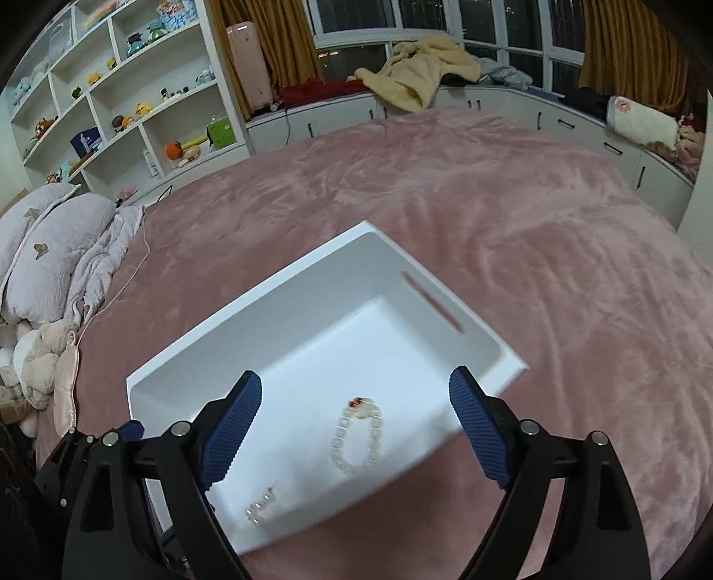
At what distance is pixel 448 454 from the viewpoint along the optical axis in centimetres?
20.6

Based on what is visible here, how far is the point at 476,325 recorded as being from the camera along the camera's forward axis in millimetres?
179

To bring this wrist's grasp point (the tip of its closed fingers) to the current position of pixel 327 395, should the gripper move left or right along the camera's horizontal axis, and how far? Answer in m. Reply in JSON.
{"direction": "left", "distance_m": 0.030}

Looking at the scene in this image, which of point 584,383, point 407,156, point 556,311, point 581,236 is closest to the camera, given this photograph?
point 584,383

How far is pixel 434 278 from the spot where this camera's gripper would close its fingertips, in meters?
0.106

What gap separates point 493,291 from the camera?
0.950ft

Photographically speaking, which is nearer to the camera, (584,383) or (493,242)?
(584,383)

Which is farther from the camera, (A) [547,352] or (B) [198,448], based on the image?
(A) [547,352]

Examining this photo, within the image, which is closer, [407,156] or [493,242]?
[493,242]

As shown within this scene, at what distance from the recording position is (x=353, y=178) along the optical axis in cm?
57.4

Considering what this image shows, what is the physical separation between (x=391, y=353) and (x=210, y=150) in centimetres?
112.3

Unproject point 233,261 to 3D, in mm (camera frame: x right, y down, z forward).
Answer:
(-189, -53, 385)

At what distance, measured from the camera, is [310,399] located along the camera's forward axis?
26.3 cm

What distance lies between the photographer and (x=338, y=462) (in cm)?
22.0

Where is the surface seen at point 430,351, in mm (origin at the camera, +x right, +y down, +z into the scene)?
(74, 56, 266)

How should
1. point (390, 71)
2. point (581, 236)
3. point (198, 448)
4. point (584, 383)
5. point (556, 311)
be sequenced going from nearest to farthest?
1. point (198, 448)
2. point (584, 383)
3. point (556, 311)
4. point (581, 236)
5. point (390, 71)

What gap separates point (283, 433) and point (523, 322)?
281mm

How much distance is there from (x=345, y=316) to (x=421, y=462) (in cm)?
17.5

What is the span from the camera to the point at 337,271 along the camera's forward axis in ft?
0.836

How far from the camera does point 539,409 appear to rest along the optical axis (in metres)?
0.208

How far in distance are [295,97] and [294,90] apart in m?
0.095

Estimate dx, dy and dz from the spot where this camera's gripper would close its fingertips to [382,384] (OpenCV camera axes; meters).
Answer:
(0.024, 0.051, 0.132)

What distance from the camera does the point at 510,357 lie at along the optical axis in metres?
0.156

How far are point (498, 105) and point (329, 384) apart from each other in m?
2.098

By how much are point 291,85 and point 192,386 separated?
5.711 feet

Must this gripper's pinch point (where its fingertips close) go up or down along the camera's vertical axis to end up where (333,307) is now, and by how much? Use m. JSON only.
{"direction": "up", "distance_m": 0.025}

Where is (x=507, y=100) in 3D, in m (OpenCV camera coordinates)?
(1.087, -1.413, 1.372)
